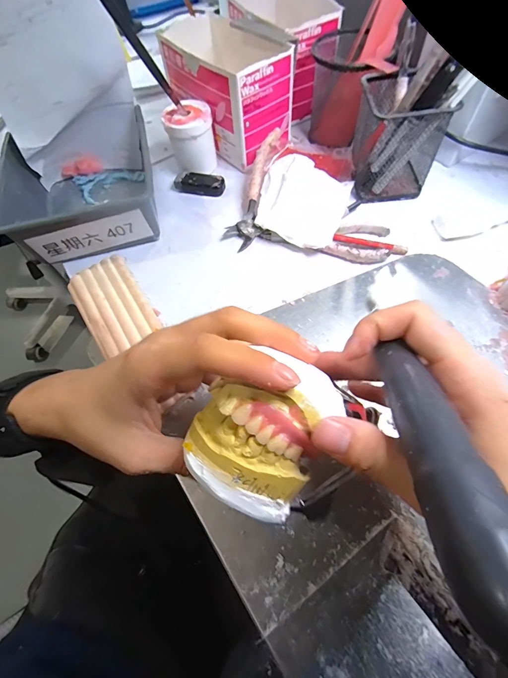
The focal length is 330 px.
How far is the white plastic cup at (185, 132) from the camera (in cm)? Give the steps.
Endpoints: (187, 99), (187, 172)
Physical size ≈ 8.7 cm
Size in the image = 172 - 99 = 73 px
Distance = focal length × physical size / size in the image = 330 × 8.7 / 73 = 39.3 cm
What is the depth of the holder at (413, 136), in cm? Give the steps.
Endpoints: (397, 73), (397, 200)
Physical size ≈ 13.5 cm
Size in the image = 200 - 73 = 127 px
Distance = focal length × physical size / size in the image = 330 × 13.5 / 127 = 35.1 cm
